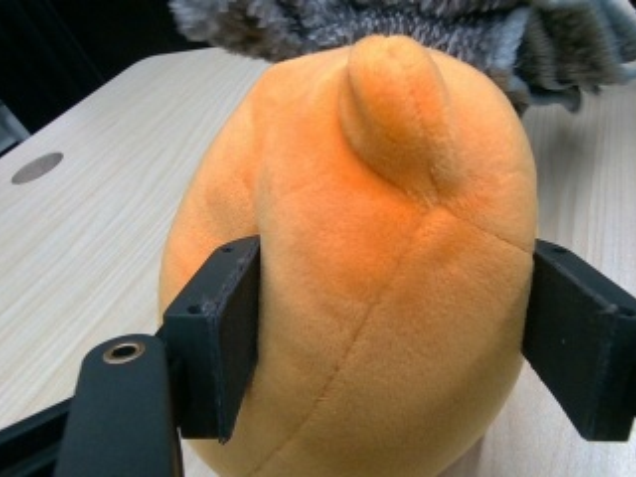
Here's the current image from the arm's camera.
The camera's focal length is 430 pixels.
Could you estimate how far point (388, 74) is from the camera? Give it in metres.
About 0.071 metres from the camera.
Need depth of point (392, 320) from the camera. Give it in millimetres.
77 millimetres, roughly.
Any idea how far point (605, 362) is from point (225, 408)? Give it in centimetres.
roughly 6.2 centimetres
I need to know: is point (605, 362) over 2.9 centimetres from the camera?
yes
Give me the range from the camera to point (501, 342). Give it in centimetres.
Somewhere near 8.2 centimetres.
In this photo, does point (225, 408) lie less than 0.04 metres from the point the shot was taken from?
no
